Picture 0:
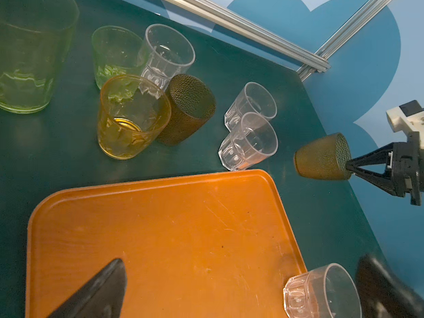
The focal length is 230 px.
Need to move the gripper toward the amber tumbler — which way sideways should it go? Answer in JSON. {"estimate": "left"}
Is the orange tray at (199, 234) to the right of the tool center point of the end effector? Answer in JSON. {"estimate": false}
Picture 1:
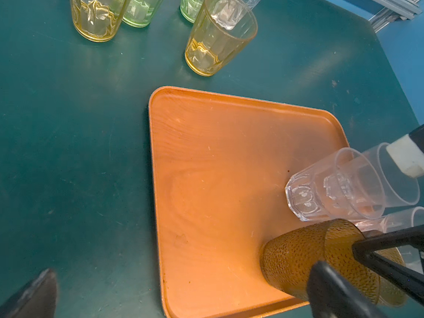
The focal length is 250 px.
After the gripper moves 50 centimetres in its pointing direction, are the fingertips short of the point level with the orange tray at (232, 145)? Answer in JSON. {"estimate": false}
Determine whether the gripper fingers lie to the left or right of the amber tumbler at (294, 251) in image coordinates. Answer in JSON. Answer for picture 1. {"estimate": "left"}
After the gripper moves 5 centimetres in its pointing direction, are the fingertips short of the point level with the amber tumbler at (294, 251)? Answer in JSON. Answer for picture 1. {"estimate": true}
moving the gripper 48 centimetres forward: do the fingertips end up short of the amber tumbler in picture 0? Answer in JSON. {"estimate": false}
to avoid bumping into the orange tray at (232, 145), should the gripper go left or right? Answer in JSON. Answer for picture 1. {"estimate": "left"}
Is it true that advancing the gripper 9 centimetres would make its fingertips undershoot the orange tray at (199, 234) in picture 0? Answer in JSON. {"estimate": true}
